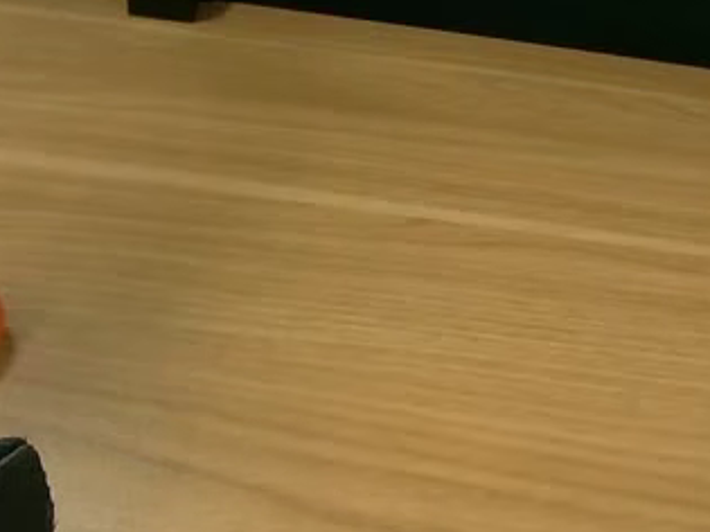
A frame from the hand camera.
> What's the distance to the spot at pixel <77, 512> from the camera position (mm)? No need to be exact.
283 mm
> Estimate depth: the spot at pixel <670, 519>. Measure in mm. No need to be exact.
285 mm
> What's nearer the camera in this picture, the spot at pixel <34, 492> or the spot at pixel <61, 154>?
the spot at pixel <34, 492>
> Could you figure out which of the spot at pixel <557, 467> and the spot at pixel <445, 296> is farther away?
the spot at pixel <445, 296>
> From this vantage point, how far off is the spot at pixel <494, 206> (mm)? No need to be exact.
427 mm
